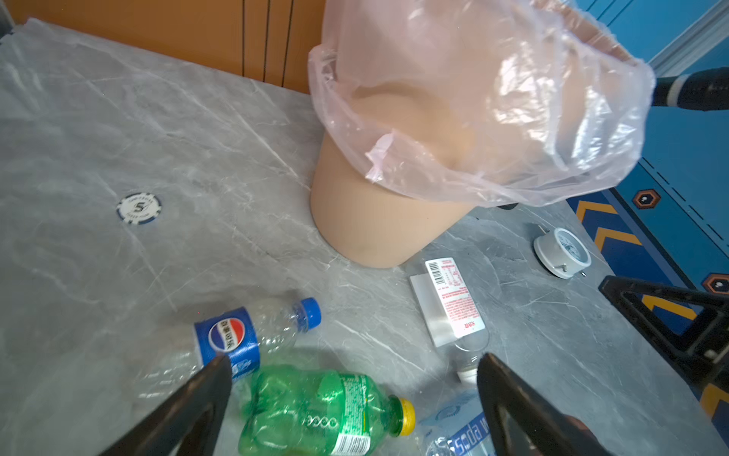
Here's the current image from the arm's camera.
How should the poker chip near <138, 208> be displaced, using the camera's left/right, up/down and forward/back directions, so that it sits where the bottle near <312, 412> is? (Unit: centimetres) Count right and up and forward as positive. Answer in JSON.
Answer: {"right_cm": 21.4, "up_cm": -15.4, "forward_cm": -9.2}
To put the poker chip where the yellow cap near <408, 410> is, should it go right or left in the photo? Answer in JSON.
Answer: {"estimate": "right"}
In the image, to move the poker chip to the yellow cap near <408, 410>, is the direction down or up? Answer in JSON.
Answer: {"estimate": "down"}
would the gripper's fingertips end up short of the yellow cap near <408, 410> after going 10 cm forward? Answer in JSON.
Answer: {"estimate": false}
